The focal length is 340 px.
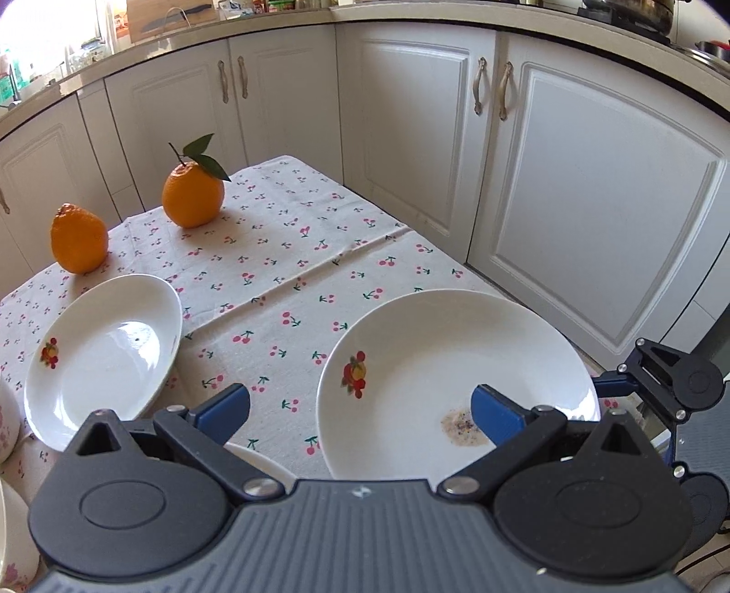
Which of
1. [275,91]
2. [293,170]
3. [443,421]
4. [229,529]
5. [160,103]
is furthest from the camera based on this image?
[275,91]

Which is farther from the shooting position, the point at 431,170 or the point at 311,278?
the point at 431,170

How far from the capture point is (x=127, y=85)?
2.042ft

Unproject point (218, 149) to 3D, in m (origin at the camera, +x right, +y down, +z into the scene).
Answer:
(-0.460, -0.505, 0.942)

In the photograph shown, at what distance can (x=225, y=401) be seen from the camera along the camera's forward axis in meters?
0.112

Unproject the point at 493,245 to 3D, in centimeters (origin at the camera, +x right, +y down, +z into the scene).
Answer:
(36.2, -16.6, 87.4)

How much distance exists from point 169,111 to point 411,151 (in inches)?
29.32

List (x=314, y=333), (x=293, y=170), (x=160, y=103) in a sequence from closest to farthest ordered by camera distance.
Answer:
(x=314, y=333)
(x=293, y=170)
(x=160, y=103)

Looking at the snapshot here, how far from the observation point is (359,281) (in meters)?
0.308

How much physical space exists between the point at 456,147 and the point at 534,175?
0.229 m

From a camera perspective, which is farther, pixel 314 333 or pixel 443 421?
pixel 314 333

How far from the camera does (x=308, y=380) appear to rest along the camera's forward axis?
0.238m

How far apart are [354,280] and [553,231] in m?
0.612

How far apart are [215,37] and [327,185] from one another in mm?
723

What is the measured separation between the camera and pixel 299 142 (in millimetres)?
1107

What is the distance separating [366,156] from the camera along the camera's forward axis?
114.1 centimetres

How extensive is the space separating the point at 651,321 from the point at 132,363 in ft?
2.940

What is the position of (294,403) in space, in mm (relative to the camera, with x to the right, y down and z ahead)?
(-46, 67, 226)

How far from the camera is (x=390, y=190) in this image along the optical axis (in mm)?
1128

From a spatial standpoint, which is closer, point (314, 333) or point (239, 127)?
point (314, 333)

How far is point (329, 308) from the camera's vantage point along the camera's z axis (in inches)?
11.32

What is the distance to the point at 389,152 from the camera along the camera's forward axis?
102.2cm

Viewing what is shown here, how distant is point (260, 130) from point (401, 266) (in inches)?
36.96
